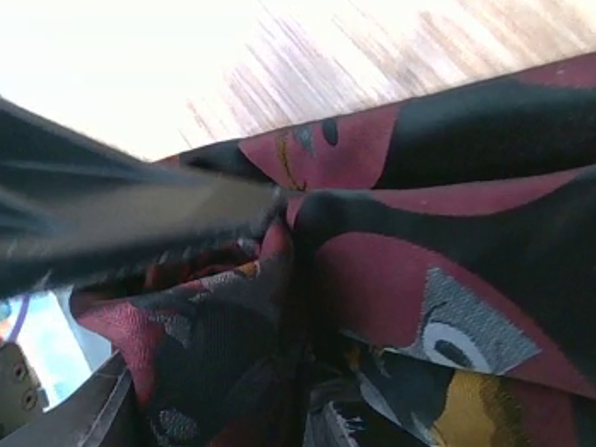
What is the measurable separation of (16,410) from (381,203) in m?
0.125

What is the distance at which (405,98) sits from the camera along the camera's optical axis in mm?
117

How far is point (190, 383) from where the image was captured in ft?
0.356

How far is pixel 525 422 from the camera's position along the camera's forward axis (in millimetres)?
94

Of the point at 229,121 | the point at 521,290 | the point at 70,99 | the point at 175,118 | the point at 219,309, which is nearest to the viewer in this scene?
the point at 521,290

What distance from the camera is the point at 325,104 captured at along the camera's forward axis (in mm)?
137

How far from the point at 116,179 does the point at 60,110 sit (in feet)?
0.823

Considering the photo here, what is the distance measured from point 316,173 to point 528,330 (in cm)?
5.3

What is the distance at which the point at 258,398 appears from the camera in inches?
4.39

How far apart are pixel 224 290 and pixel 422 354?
0.106 ft

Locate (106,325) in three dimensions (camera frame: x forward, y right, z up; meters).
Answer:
(0.111, -0.033, -0.017)

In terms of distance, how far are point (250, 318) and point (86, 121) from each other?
223 millimetres

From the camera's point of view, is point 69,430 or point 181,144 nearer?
point 69,430

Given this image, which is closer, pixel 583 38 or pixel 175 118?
pixel 583 38

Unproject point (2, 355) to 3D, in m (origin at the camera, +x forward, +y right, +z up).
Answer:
(0.169, -0.079, -0.035)

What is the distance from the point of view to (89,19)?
25.3cm

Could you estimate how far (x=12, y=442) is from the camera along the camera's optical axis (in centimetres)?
8.3

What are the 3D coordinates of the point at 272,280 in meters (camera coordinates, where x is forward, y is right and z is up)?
(0.112, -0.004, -0.010)

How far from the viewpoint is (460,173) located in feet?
0.326

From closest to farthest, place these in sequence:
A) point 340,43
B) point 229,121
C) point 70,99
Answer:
point 340,43 → point 229,121 → point 70,99

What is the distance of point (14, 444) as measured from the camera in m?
0.082

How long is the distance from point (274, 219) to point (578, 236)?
0.052m

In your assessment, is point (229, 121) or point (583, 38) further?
point (229, 121)
